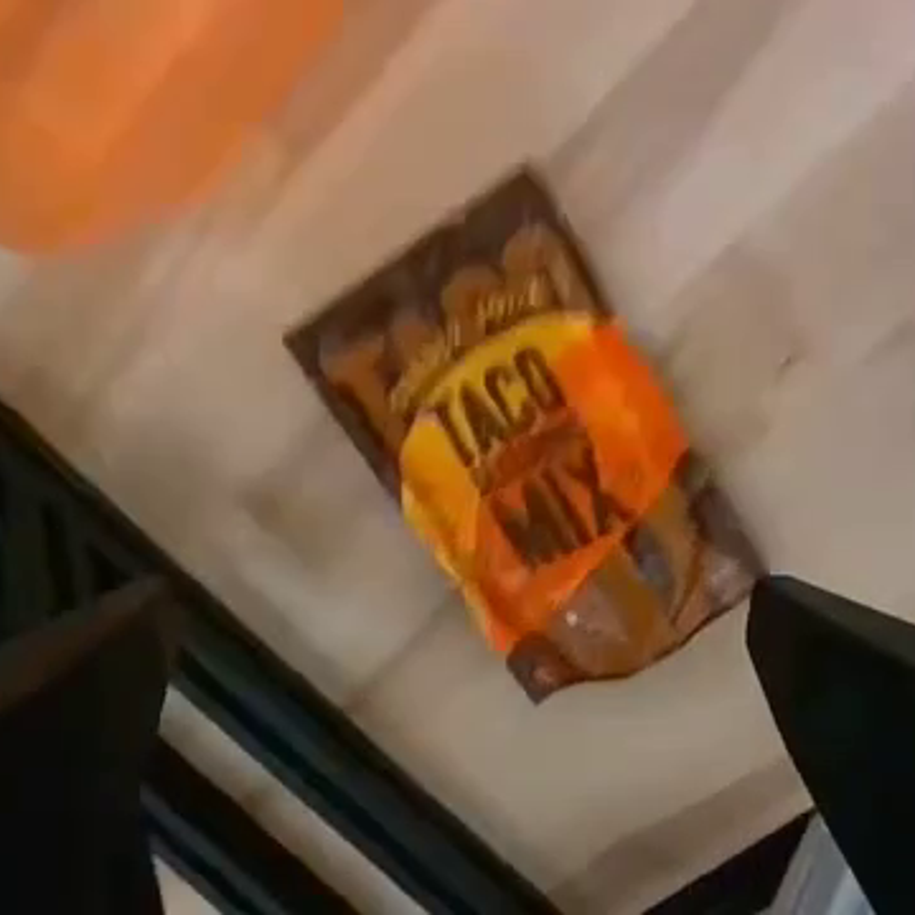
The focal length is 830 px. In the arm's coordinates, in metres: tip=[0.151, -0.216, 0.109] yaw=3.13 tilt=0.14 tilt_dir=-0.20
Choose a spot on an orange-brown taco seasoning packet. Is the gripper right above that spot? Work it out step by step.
Orange-brown taco seasoning packet: pixel (476, 369)
Spot straight below the gripper: (489, 399)
Gap right in the image ≈ -0.003 m
Gap up in the image ≈ 0.007 m
Image right, in the arm's axes = (cos(yaw), sin(yaw)) = (cos(3.13), sin(3.13)) = (-1.000, 0.012)
Image up, in the arm's axes = (-sin(yaw), cos(yaw)) = (-0.012, -1.000)
Move = gap right · image right + gap up · image up = -0.003 · (-1.000, 0.012) + 0.007 · (-0.012, -1.000) = (0.003, -0.007) m
Target = tip + move = (0.151, -0.216) + (0.003, -0.007) = (0.154, -0.223) m
Distance to move = √(0.003² + (-0.007)²) = 0.008 m
Lined up (within 0.02 m)? 0.008 < 0.02, so yes
